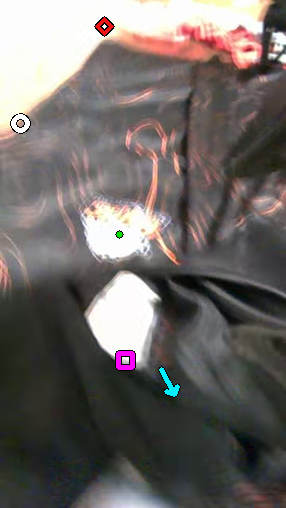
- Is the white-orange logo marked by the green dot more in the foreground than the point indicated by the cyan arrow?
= No
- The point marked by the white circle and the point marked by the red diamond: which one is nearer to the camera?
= point marked by the white circle
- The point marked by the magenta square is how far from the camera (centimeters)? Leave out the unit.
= 15.2
